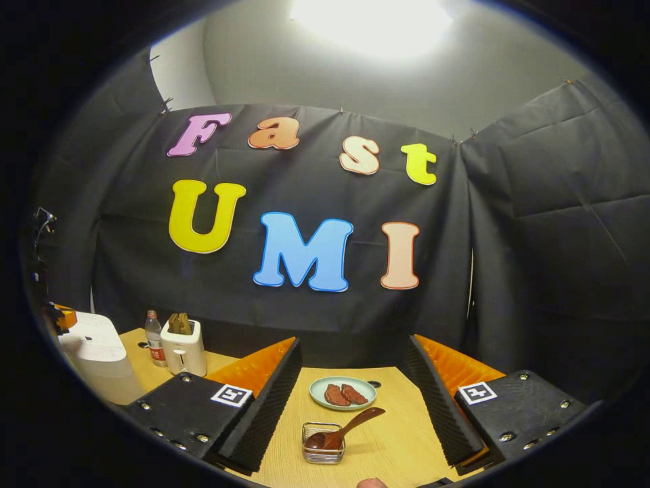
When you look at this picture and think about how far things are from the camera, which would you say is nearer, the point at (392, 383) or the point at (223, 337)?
The nearer one is the point at (392, 383).
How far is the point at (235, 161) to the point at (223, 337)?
Looks like 79.3 centimetres.
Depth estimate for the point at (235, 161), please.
81.5 centimetres or so.
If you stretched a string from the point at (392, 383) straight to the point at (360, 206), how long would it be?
Close to 75.6 centimetres.
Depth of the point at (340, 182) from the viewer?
Around 86.5 centimetres.
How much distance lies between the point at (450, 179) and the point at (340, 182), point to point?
~59.2 centimetres
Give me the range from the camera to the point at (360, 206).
The depth is 85.0 centimetres.
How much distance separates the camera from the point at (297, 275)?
The depth is 76.0 centimetres.
